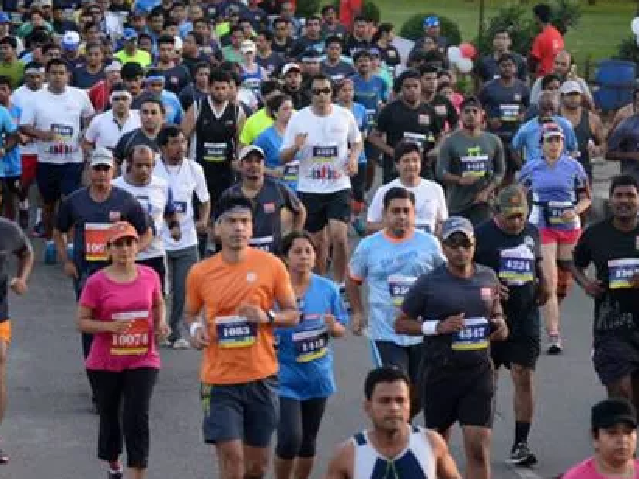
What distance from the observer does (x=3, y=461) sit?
1415cm

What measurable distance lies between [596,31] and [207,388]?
42179 millimetres

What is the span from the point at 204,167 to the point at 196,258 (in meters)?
3.52

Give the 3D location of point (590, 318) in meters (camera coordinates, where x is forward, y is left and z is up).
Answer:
(18.92, -2.22, -0.64)

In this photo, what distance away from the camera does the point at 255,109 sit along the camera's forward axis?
22941 millimetres

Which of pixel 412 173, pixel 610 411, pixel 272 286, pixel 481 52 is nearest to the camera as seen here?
pixel 610 411

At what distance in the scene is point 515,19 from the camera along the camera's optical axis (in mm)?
37495

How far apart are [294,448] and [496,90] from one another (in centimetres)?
1065

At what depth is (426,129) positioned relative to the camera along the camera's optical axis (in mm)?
21005

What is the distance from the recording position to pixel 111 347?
12.9 m

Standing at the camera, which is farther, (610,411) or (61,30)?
(61,30)

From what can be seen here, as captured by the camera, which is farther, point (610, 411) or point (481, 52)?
point (481, 52)

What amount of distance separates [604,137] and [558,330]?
2.99 meters

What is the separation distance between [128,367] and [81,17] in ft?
79.3

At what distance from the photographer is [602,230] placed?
1373 centimetres

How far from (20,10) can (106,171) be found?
2679 centimetres

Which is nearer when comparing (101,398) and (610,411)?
(610,411)

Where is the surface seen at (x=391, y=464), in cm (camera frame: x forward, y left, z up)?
(948, -29, -92)

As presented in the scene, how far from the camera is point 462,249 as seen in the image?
12168mm

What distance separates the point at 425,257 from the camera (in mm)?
13274

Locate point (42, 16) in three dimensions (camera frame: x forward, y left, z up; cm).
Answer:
(3599, 431, 347)

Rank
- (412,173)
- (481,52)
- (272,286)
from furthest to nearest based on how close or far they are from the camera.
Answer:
(481,52)
(412,173)
(272,286)

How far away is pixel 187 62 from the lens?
27530 mm
